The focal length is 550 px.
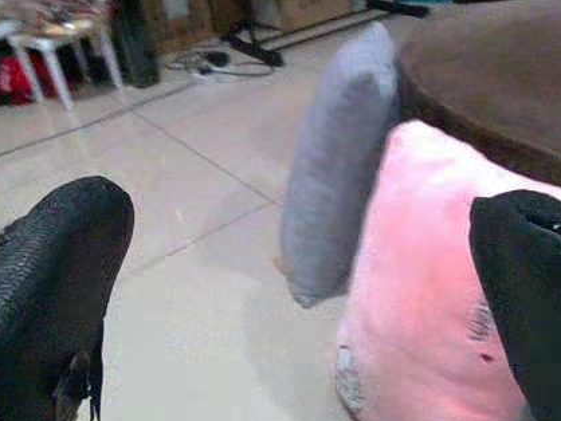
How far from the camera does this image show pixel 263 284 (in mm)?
970

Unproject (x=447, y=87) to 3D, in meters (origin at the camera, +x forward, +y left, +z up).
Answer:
(0.651, -0.199, 0.147)

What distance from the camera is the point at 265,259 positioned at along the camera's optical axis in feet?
3.362

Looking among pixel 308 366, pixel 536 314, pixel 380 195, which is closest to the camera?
pixel 536 314

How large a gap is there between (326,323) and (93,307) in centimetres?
81.7

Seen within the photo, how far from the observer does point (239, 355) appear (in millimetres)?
849

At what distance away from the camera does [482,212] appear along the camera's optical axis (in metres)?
0.098

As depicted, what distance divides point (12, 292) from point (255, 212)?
3.588 ft

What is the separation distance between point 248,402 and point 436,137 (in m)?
0.443

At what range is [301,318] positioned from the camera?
0.893m

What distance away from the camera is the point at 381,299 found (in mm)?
618

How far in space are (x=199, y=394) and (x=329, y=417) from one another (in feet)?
0.621

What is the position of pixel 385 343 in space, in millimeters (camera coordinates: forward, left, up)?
(614, -115, -144)

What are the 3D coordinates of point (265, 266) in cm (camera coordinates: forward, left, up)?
(101.0, 2.8, -10.0)

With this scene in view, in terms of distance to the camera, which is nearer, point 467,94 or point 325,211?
point 467,94

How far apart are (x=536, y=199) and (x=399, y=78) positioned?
70.6cm

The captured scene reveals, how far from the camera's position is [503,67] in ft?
2.000

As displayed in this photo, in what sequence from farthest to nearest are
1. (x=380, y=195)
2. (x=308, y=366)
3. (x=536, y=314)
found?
1. (x=308, y=366)
2. (x=380, y=195)
3. (x=536, y=314)

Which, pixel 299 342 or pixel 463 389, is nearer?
pixel 463 389

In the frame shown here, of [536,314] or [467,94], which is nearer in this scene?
[536,314]

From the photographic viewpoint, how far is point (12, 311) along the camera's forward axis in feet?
0.204

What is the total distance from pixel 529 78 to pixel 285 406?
0.517m

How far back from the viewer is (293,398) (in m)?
0.776
